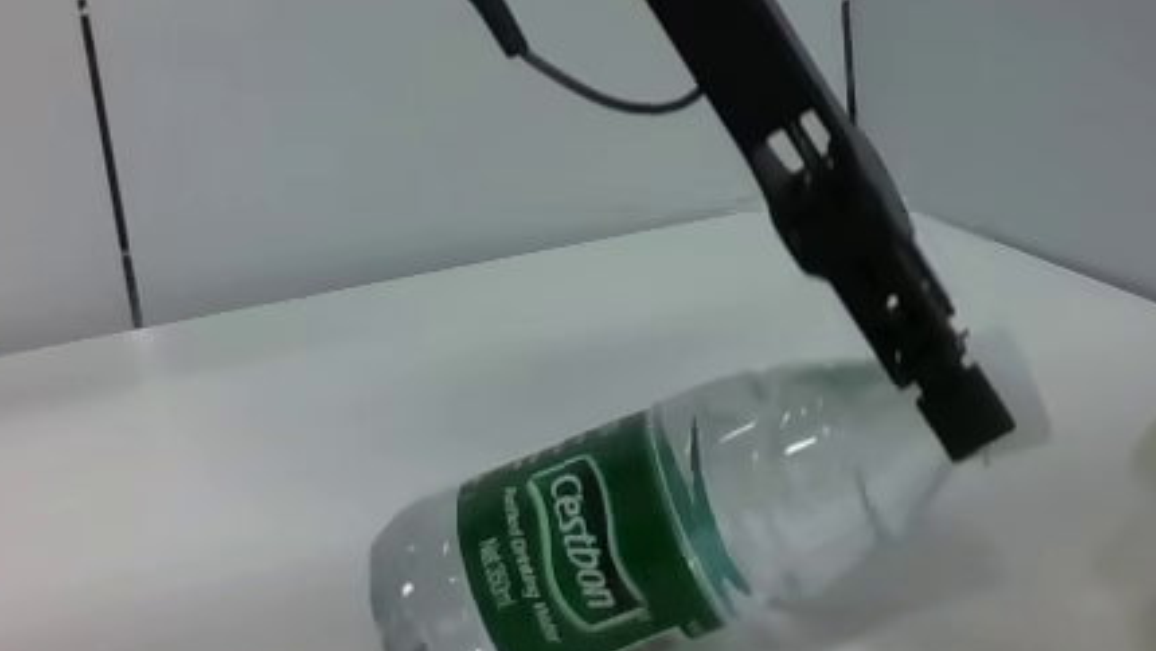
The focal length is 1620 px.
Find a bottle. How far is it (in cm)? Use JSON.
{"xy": [719, 507], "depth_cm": 39.9}
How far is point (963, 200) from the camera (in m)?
0.848
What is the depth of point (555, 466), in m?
0.420
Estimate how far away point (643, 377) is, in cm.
68.2
